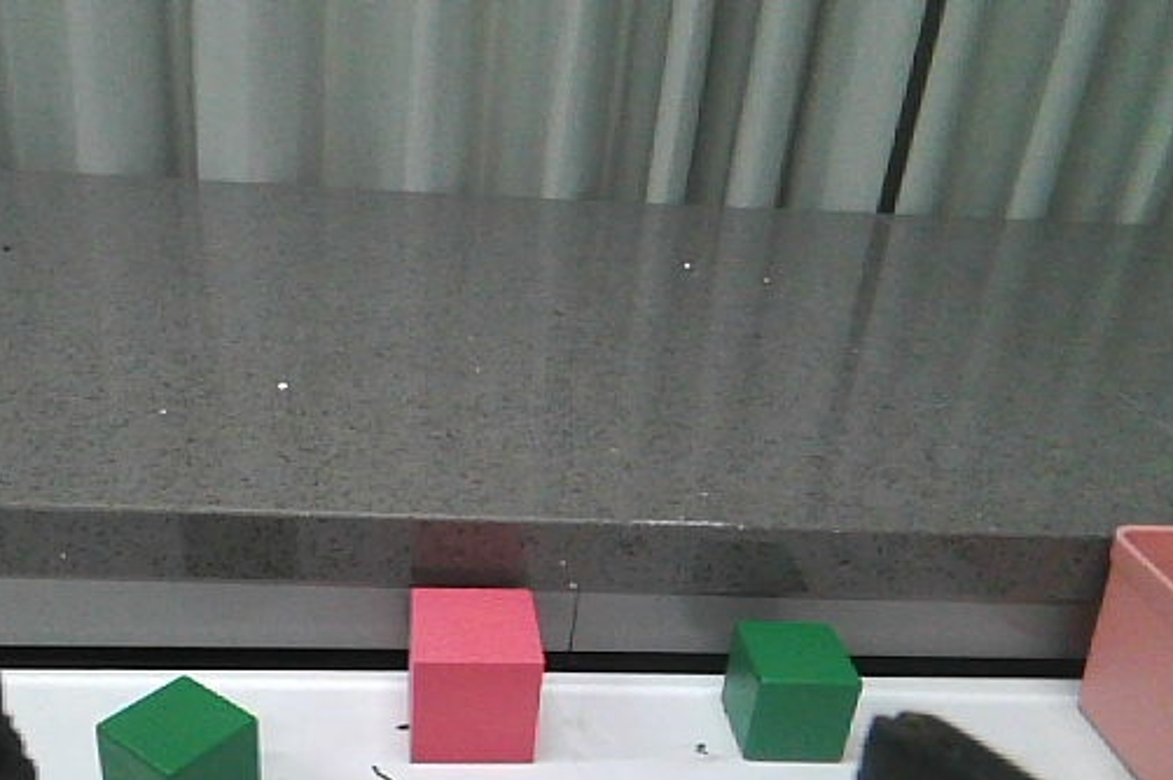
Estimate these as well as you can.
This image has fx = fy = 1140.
Tell me if the larger pink cube at pixel column 477, row 643 would slide into a 3.1 centimetres opening without touching the sides. (Y/N)

N

Q: distance between the pink bin at pixel column 1148, row 678 and the larger pink cube at pixel column 477, row 643 (cm)? A rough figure will do. Just the number.

31

Along the viewing direction, how far away is the pink bin at pixel column 1148, row 678 (cm)? A rough figure will do. Just the number.

54

